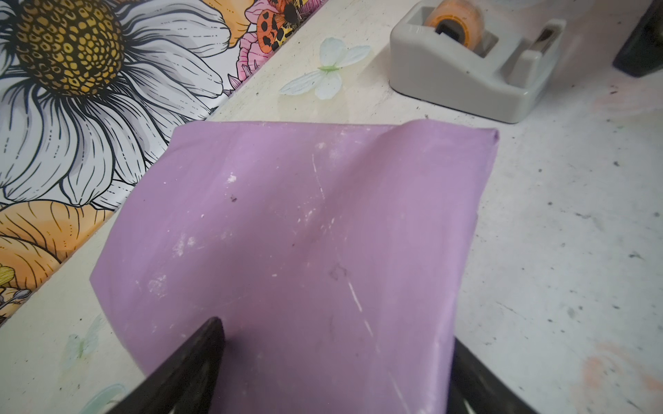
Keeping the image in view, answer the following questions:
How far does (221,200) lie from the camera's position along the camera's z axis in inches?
5.25

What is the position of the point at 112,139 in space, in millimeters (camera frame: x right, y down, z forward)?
(-272, -72, 301)

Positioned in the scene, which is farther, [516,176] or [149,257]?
[516,176]

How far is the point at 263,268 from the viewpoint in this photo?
10.5 cm

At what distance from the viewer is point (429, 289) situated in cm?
7.2

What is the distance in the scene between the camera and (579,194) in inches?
5.56

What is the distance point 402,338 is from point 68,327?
34.3 cm

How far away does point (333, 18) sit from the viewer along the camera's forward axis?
0.340 meters

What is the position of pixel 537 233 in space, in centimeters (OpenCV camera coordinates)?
(12.8, 1.9, 14.0)

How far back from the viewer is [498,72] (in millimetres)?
166

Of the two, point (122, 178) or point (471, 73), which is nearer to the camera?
point (471, 73)

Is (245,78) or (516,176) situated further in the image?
(245,78)

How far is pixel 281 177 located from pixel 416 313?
0.087 m

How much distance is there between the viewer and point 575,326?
0.383 ft

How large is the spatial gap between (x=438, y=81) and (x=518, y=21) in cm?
11.4

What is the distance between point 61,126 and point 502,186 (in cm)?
43.8

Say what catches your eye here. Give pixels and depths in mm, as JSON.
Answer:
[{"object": "paper", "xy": [305, 215], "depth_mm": 109}]

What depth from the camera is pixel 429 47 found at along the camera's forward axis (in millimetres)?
179
